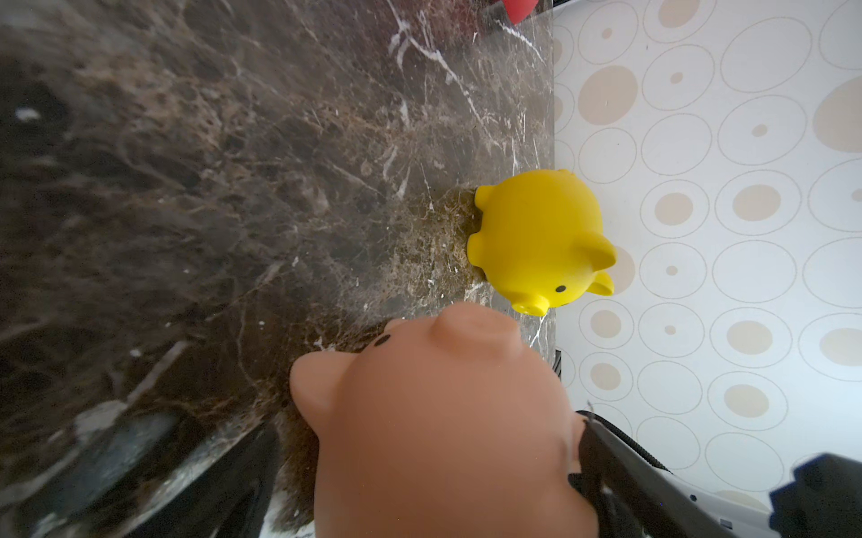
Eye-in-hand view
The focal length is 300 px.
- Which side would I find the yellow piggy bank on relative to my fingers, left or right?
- Right.
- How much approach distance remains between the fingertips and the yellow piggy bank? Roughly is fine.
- 6 in.
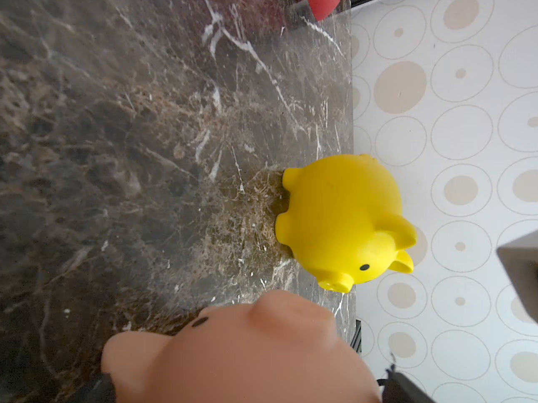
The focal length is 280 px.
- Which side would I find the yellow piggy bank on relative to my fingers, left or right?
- Right.
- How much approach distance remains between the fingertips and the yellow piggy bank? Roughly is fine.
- 5 in.
